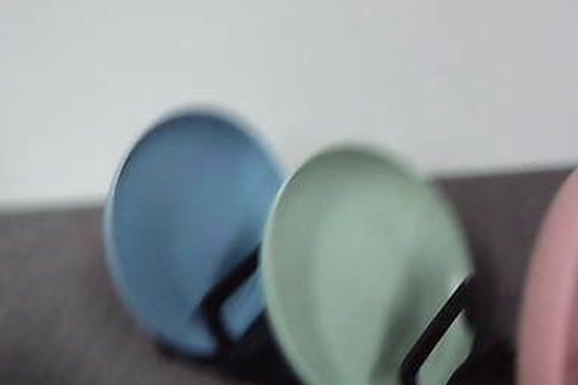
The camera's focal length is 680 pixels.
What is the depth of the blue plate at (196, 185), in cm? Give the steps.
True size ≈ 18.0 cm
Edges: (140, 322), (226, 116)
Apparent size = √((226 − 140)² + (322 − 116)²) = 223 px
Distance = focal length × true size ÷ apparent size = 680 × 18.0 ÷ 223 = 54.9 cm
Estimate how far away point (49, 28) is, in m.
0.758
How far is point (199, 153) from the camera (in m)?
0.559
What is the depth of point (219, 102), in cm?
75.7
